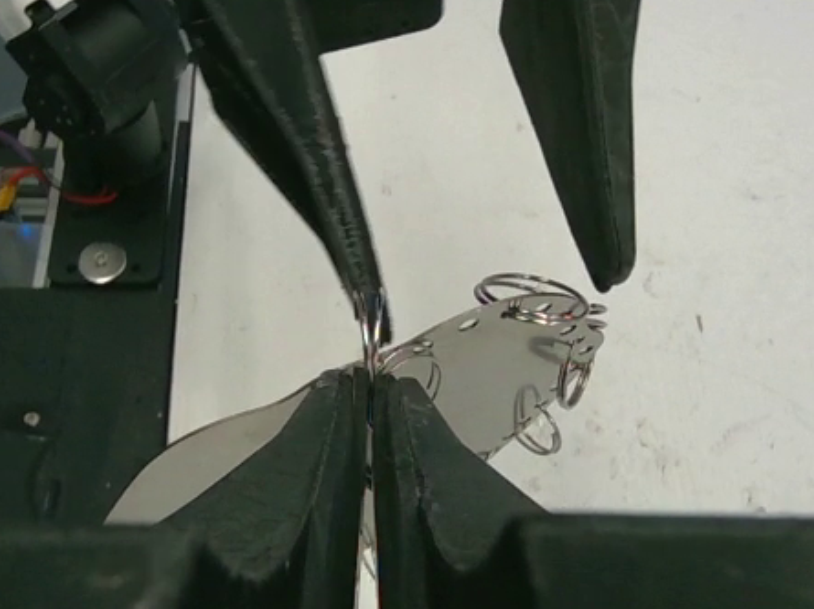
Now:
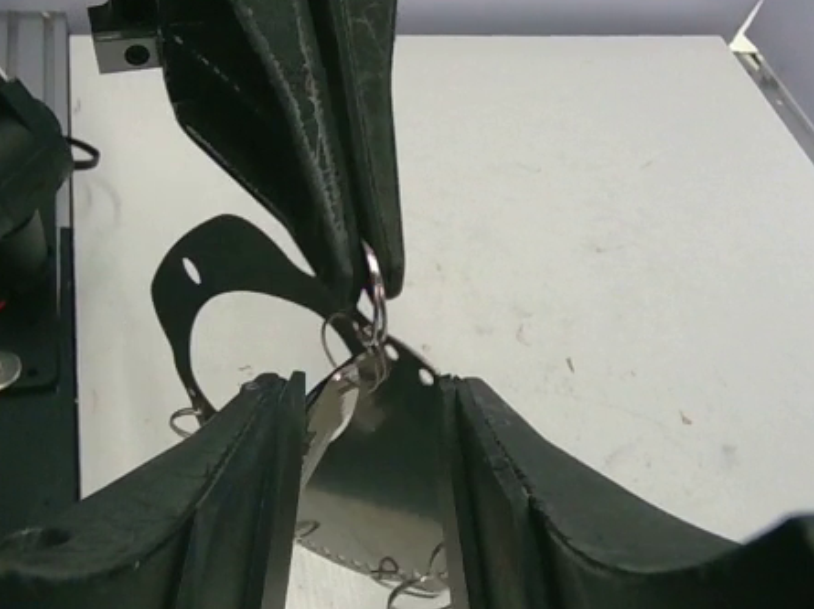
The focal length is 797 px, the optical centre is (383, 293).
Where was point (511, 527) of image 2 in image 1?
on the gripper
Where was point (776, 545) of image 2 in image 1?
on the gripper
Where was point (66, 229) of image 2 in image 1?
[184, 123]
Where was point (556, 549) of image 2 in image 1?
on the gripper
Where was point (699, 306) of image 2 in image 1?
out of view
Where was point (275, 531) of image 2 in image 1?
on the gripper
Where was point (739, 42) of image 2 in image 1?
out of view
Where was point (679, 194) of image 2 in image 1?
out of view
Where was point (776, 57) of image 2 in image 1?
out of view
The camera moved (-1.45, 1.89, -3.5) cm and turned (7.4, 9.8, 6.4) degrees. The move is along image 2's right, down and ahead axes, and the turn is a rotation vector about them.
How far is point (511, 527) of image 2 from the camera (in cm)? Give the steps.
Match in image 1: it moves with the camera, so can't triangulate
Estimated depth ≈ 8.7 cm
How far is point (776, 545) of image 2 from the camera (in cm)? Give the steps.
Match in image 1: it moves with the camera, so can't triangulate
Estimated depth ≈ 3.7 cm
